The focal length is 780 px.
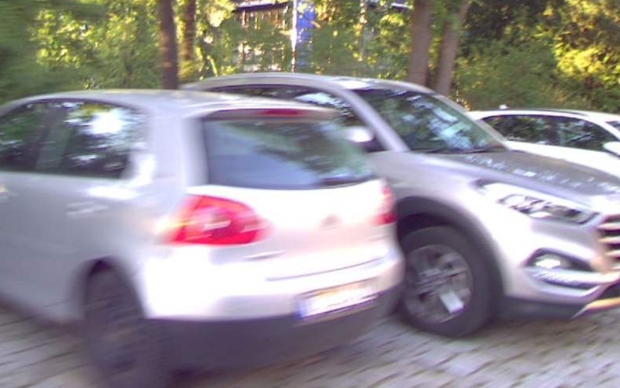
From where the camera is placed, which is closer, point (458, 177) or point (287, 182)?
point (287, 182)

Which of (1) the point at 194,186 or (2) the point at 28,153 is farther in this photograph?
(2) the point at 28,153

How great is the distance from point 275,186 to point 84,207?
103cm

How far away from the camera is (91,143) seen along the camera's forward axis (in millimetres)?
4155

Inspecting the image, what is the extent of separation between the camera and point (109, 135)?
4.36m

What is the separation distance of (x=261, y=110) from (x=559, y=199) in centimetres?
201

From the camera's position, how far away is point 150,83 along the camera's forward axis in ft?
13.7

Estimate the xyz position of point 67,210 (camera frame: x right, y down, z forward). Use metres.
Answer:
(-1.30, 0.09, 4.08)

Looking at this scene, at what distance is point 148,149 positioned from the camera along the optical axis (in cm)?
380

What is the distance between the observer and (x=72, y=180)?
407cm

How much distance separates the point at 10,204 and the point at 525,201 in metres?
3.12

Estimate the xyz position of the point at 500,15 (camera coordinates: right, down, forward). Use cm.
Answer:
(564, -520, 2417)

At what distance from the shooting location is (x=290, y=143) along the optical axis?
4.56 metres

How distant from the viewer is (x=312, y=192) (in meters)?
3.84

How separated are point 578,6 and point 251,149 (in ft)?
57.6

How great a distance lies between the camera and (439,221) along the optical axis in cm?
524

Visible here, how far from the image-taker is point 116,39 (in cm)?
3055

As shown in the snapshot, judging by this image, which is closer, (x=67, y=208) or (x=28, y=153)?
(x=67, y=208)

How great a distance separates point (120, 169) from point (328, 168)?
1.05 meters

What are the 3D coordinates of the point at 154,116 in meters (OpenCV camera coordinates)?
(-0.78, -0.37, 3.85)

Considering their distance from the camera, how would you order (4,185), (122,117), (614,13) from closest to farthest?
(122,117) → (4,185) → (614,13)

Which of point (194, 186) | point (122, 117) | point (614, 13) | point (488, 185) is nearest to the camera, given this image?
point (194, 186)

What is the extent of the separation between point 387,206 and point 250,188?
1.09m
